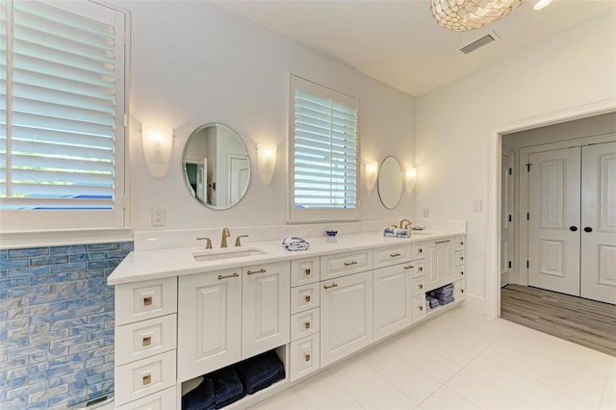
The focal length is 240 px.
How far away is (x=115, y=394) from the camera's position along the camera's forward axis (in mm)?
1111

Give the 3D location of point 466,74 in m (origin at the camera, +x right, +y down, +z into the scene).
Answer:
(1.93, -1.59, 2.92)

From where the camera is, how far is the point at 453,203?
3053mm

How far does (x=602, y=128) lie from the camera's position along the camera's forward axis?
123 inches

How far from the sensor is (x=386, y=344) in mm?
2174

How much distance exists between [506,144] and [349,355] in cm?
392

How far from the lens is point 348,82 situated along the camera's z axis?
2719 mm

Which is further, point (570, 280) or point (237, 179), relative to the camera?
point (570, 280)

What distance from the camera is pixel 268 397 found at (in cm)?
156

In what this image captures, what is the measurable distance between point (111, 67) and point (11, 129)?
2.10 ft

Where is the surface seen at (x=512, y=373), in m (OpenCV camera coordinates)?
(1.51, 1.25, 1.77)

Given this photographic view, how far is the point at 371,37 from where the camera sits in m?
2.24

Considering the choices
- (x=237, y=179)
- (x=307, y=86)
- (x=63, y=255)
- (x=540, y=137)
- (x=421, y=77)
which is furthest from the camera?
(x=540, y=137)

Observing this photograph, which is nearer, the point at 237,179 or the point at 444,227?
the point at 237,179

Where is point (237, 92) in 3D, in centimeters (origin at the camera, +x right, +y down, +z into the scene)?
(-60, -94, 202)

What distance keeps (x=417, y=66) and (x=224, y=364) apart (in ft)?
10.9

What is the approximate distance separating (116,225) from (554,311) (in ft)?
14.7

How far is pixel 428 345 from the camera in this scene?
2158 mm

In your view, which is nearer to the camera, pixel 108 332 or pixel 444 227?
pixel 108 332

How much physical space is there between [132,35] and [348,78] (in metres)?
2.00

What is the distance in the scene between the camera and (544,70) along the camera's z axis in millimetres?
2326

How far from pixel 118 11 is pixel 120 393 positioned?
7.39 feet

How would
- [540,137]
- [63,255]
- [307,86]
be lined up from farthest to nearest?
[540,137]
[307,86]
[63,255]
